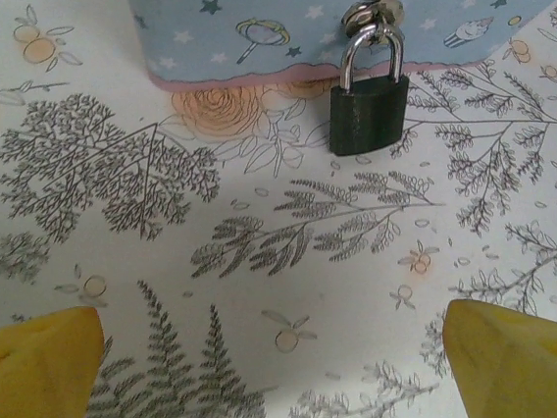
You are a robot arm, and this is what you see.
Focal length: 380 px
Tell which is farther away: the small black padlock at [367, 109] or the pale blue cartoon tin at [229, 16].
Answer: The small black padlock
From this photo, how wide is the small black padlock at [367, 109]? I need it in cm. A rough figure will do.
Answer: 3 cm
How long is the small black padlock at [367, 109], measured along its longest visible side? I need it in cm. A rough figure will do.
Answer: 5 cm
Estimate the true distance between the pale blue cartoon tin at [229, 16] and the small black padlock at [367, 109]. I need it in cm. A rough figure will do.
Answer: 6 cm
